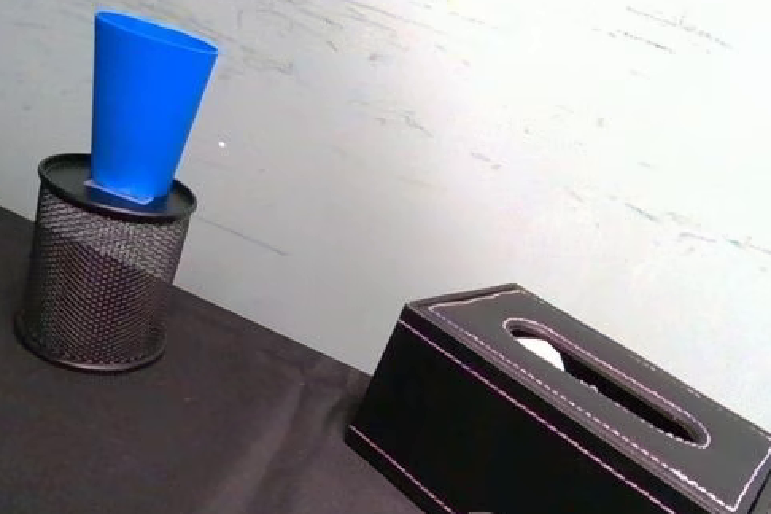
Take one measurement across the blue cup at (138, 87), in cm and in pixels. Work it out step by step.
True span: about 9.4 cm
Edge pixels: (105, 187), (159, 26)
Span in the image = sqrt((159 - 105)^2 + (187 - 26)^2) = 170 px
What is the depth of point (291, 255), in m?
0.717
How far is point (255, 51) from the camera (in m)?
0.644
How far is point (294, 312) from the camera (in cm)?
74.5
